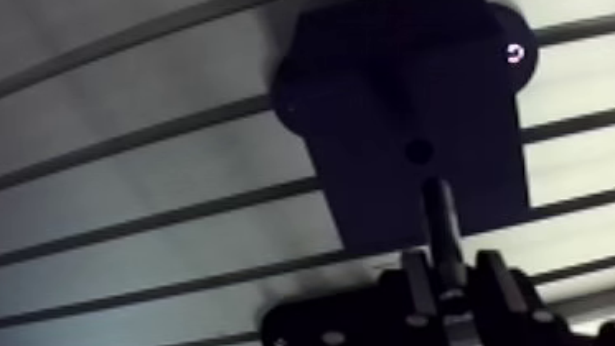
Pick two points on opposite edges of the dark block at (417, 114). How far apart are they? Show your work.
Physical size ≈ 7.5 cm
Endpoints: (302, 140), (518, 92)
Size in the image = √((518 - 302)² + (140 - 92)²) = 221 px
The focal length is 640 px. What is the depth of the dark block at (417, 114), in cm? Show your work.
Depth = focal length × physical size / size in the image = 640 × 7.5 / 221 = 21.7 cm
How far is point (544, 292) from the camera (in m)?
0.36
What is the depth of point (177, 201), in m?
0.32
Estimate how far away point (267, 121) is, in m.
0.29
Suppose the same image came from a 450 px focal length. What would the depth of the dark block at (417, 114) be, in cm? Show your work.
Depth = focal length × physical size / size in the image = 450 × 7.5 / 221 = 15.3 cm
